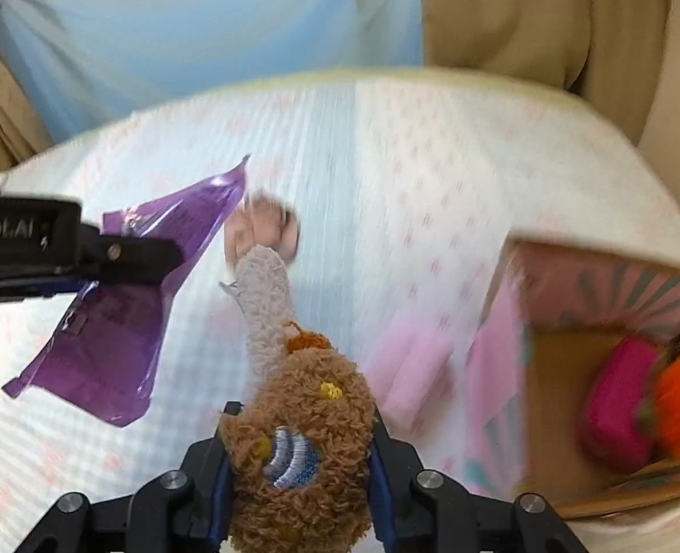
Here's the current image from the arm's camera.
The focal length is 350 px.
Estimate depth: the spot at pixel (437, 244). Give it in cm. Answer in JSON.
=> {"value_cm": 34.4}
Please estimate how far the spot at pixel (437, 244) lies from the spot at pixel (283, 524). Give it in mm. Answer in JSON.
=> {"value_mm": 306}
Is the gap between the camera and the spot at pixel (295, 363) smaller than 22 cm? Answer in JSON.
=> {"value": true}
